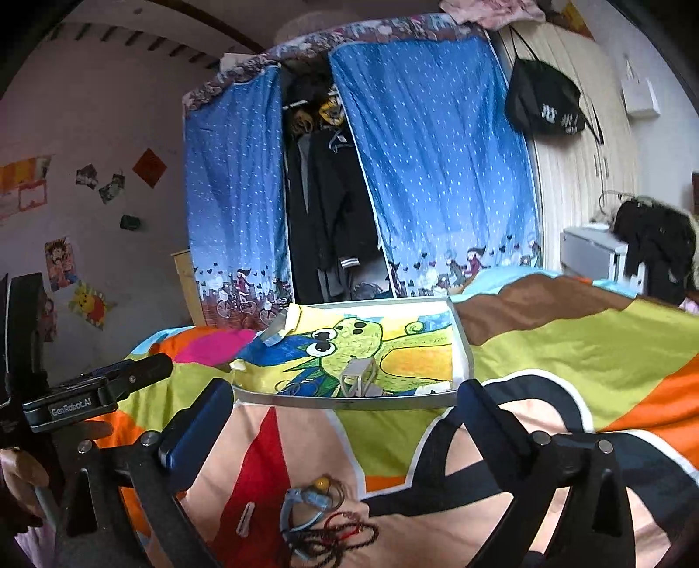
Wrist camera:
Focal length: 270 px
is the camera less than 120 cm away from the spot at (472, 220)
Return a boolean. True
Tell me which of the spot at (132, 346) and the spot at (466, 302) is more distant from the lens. The spot at (132, 346).
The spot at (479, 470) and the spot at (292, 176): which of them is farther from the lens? The spot at (292, 176).
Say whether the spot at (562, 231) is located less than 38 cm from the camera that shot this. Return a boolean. False
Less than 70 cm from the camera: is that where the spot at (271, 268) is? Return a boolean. False
